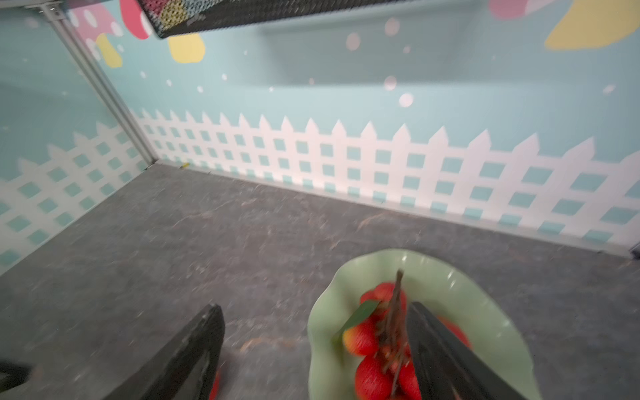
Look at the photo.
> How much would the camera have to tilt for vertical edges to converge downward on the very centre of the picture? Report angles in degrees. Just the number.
46
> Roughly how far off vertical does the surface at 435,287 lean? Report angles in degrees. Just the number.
38
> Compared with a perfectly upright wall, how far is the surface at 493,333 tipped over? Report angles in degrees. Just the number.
43
